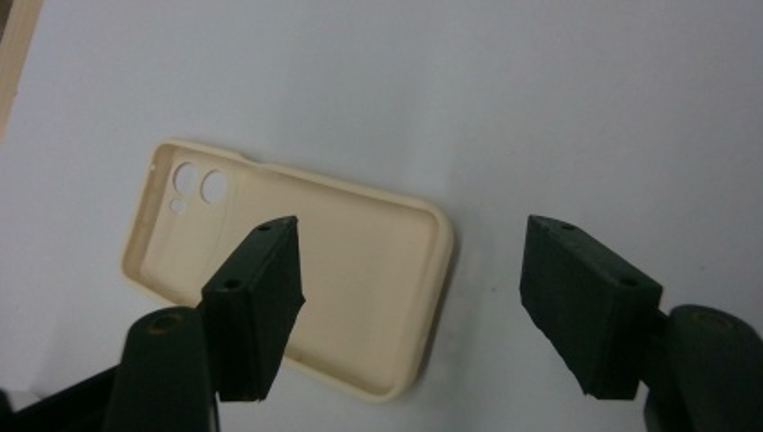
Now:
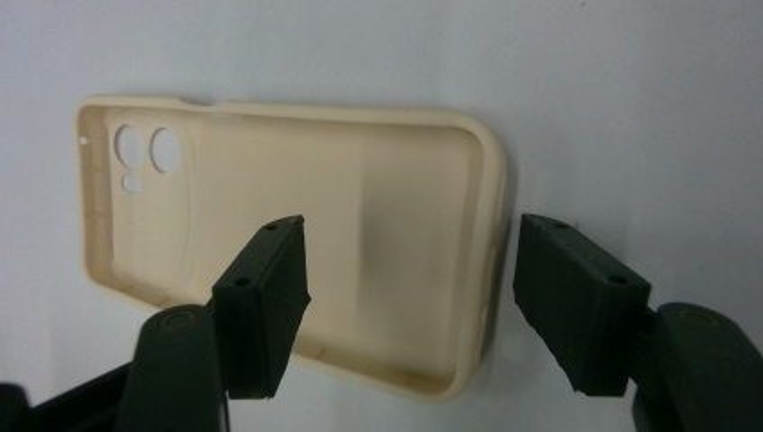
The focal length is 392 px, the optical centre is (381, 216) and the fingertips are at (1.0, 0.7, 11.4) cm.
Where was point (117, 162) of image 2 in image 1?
[172, 188]
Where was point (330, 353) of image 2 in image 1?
[306, 359]
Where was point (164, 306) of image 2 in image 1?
[168, 305]
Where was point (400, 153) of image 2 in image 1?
[385, 221]
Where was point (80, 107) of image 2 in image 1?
[160, 143]
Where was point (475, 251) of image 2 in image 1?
[423, 297]
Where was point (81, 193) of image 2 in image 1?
[138, 206]
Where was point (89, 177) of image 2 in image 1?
[147, 195]
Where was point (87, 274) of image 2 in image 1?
[121, 268]
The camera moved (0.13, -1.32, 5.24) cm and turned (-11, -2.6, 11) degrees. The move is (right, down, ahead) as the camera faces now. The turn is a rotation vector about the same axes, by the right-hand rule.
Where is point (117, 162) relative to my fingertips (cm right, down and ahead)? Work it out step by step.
Match in image 1: (172, 188)
Lens distortion: small
Without the rotation = (172, 188) rotated by (11, 2.6, -11) degrees = (181, 152)
Shift in x = 181 - 117 = 64 px
Pixels from centre = 181 - 381 = -200 px
Depth = (focal length * move right - pixels from centre * move ahead) / shift = (392 * 0.13 - (-200) * 5.24) / 64 = (50.96 - (-1048)) / 64 = 1098.96 / 64 = 17.2 cm
Right of the camera = (x - centre x) * depth / focal length = (117 - 381) * 17.2 / 392 = -11.6 cm
Down from the camera = (y - centre y) * depth / focal length = (162 - 216) * 17.2 / 392 = -2.4 cm
From the fingertips = (right, down, depth) - fingertips = (-11.6, -2.4, 17.2) - (1.0, 0.7, 11.4) = (-12.6, -3.1, 5.8) cm
If I closed now, would that point be between the fingertips? no
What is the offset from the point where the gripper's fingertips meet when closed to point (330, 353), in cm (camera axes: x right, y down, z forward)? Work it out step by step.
Match in image 1: (306, 359)
Lens distortion: small
Without the rotation = (306, 359) rotated by (11, 2.6, -11) degrees = (348, 287)
Shift in y = 287 - 353 = -66 px
Pixels from centre = 287 - 216 = 71 px
Depth = (focal length * move down - pixels from centre * move ahead) / shift = (392 * (-1.32) - 71 * 5.24) / (-66) = (-517.44 - 372.04) / (-66) = -889.48 / (-66) = 13.5 cm
Right of the camera = (x - centre x) * depth / focal length = (330 - 381) * 13.5 / 392 = -1.8 cm
Down from the camera = (y - centre y) * depth / focal length = (353 - 216) * 13.5 / 392 = 4.7 cm
From the fingertips = (right, down, depth) - fingertips = (-1.8, 4.7, 13.5) - (1.0, 0.7, 11.4) = (-2.8, 4.0, 2.1) cm
If I closed now, would that point be between the fingertips? no
